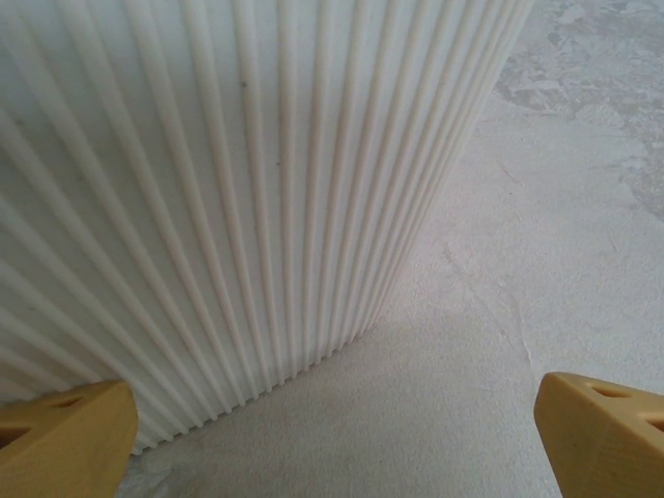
Point (625, 56) is at a depth of 326 mm.
Point (518, 258) lies at roughly 195 mm from the camera.
Point (314, 56) lies at roughly 60 mm from the camera.
Of the two, point (362, 350) and point (277, 220), the one nearest the camera is point (277, 220).
In this photo, of point (599, 302) and point (30, 400), the more distant one is point (599, 302).
